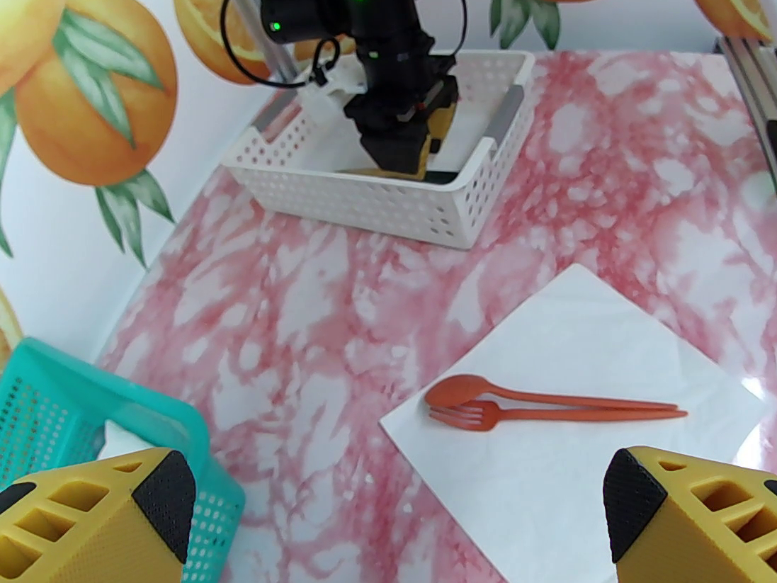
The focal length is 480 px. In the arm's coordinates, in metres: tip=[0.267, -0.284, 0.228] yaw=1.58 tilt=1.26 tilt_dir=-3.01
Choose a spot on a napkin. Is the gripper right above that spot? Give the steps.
Napkin: pixel (523, 486)
Where the gripper would land: (505, 551)
Error right in the image ≈ 0.016 m
Error up in the image ≈ 0.044 m
Image right, in the arm's axes = (cos(yaw), sin(yaw)) = (cos(1.58), sin(1.58)) = (-0.009, 1.000)
Image up, in the arm's axes = (-sin(yaw), cos(yaw)) = (-1.000, -0.009)
Move = error right · image right + error up · image up = 0.016 · (-0.009, 1.000) + 0.044 · (-1.000, -0.009) = (-0.044, 0.016) m
Goal = tip + move = (0.267, -0.284) + (-0.044, 0.016) = (0.223, -0.268) m
Length of the move = √((-0.044)² + 0.016²) = 0.047 m
Lined up (within 0.02 m)? 0.047 ≥ 0.02, so no
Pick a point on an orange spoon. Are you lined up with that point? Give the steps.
Orange spoon: pixel (456, 390)
Where the gripper would land: (505, 551)
Error right in the image ≈ -0.016 m
Error up in the image ≈ 0.112 m
Image right, in the arm's axes = (cos(yaw), sin(yaw)) = (cos(1.58), sin(1.58)) = (-0.009, 1.000)
Image up, in the arm's axes = (-sin(yaw), cos(yaw)) = (-1.000, -0.009)
Move = error right · image right + error up · image up = -0.016 · (-0.009, 1.000) + 0.112 · (-1.000, -0.009) = (-0.112, -0.017) m
Goal = tip + move = (0.267, -0.284) + (-0.112, -0.017) = (0.155, -0.301) m
Length of the move = √((-0.112)² + (-0.017)²) = 0.113 m
Lined up (within 0.02 m)? 0.113 ≥ 0.02, so no
